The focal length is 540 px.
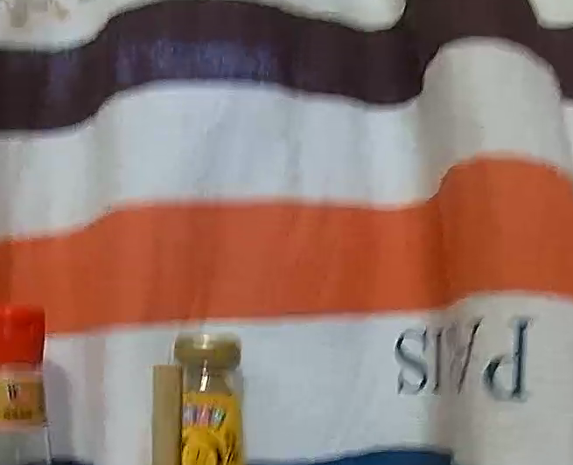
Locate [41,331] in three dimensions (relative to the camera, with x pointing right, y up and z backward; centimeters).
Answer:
(-12.7, -4.9, -25.4)

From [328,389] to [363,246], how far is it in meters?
0.083

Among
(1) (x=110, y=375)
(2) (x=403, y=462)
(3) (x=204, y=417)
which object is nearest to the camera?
(3) (x=204, y=417)

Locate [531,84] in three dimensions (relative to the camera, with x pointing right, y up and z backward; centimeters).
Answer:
(12.9, 8.3, -25.4)

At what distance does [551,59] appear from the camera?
28.6 centimetres

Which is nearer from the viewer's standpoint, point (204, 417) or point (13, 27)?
point (204, 417)

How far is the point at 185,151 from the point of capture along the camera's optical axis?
278 millimetres

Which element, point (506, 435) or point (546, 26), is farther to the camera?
point (546, 26)

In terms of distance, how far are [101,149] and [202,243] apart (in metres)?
0.082

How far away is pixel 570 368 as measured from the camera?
0.698ft

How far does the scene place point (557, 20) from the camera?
1.011ft

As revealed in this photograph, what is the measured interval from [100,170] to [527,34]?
0.254 meters

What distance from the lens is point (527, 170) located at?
0.237 meters

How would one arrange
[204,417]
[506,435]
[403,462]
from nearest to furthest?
1. [506,435]
2. [204,417]
3. [403,462]

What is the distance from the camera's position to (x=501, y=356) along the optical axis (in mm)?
217

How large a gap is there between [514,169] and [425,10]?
111 millimetres

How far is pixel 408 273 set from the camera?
30.8 centimetres

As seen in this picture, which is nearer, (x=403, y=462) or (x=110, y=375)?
(x=110, y=375)

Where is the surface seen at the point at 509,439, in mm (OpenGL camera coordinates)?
(100, -81, -206)

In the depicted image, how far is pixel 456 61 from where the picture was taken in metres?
0.261

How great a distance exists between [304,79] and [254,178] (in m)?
0.074

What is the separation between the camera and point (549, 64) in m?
0.277

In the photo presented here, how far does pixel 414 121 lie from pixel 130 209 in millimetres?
176
